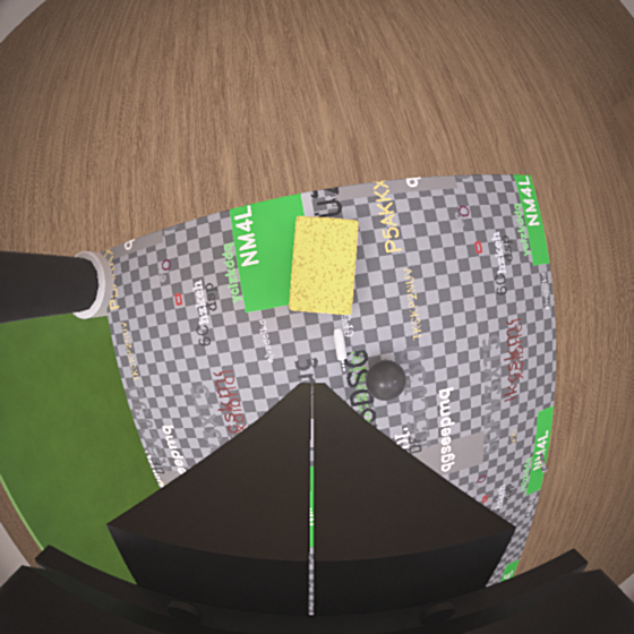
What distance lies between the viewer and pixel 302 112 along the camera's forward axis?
0.993 metres

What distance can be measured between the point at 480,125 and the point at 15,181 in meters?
2.713

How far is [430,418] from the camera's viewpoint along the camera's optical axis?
31.7 centimetres

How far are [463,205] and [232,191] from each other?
0.958 meters

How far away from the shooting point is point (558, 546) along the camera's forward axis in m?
1.137

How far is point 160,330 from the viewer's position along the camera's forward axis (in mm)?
322

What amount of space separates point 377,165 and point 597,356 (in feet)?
4.665

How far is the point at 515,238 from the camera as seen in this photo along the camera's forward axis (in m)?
0.293

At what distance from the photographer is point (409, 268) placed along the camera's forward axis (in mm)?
303

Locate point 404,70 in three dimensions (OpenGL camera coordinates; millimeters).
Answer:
(387, 1085, -949)

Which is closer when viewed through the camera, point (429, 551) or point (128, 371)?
point (429, 551)

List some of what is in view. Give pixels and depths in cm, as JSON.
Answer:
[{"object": "ball", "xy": [385, 379], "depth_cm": 27.3}, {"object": "sponge", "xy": [324, 265], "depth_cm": 27.5}, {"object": "plug", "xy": [340, 347], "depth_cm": 30.4}]

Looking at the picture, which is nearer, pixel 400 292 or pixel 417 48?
pixel 400 292

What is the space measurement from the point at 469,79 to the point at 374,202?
133.1cm

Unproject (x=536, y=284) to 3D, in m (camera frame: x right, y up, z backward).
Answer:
(0.272, 0.040, -0.297)

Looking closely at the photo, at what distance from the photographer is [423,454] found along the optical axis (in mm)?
322

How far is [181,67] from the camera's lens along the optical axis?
3.227ft

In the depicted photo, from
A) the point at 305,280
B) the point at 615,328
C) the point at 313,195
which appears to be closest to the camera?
the point at 305,280
